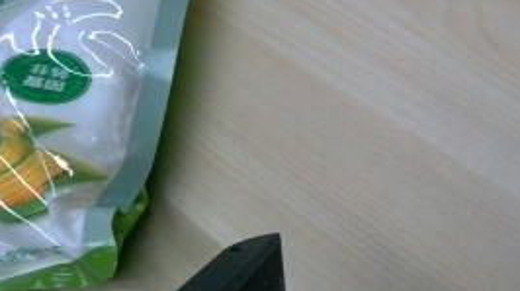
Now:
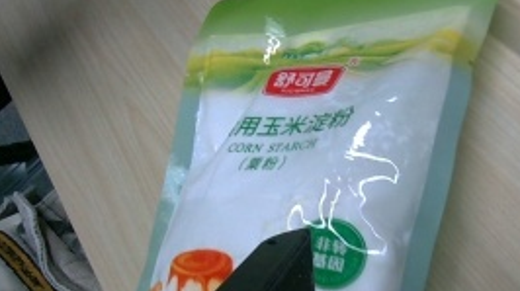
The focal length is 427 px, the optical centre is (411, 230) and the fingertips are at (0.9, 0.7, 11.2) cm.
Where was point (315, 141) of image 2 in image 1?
out of view
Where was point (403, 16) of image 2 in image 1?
out of view
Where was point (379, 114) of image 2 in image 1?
out of view
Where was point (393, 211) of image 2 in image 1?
[119, 42]
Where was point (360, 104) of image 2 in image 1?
out of view
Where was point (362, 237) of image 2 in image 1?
[85, 64]
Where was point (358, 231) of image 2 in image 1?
[81, 59]
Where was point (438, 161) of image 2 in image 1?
[168, 6]
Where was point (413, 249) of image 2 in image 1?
[146, 78]
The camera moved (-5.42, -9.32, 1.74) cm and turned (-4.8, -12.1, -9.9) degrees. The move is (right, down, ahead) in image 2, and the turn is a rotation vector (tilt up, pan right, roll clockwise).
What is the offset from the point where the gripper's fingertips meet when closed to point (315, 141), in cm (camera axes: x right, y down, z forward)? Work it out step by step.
Same point in image 1: out of view, so can't triangulate
Depth ≈ 16.4 cm
Right of the camera = (x − centre x) × depth ÷ focal length = (315 − 411) × 16.4 ÷ 427 = -3.7 cm
Down from the camera = (y − centre y) × depth ÷ focal length = (141 − 230) × 16.4 ÷ 427 = -3.4 cm
Offset = (right, down, depth) − fingertips = (-3.7, -3.4, 16.4) − (0.9, 0.7, 11.2) = (-4.6, -4.1, 5.2) cm
If I closed now, would that point be between the fingertips? no
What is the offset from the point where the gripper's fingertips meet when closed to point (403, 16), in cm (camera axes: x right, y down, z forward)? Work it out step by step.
Same point in image 1: out of view, so can't triangulate
Depth ≈ 18.5 cm
Right of the camera = (x − centre x) × depth ÷ focal length = (403 − 411) × 18.5 ÷ 427 = -0.3 cm
Down from the camera = (y − centre y) × depth ÷ focal length = (16 − 230) × 18.5 ÷ 427 = -9.3 cm
Offset = (right, down, depth) − fingertips = (-0.3, -9.3, 18.5) − (0.9, 0.7, 11.2) = (-1.2, -10.0, 7.3) cm
If I closed now, would that point be between the fingertips? no
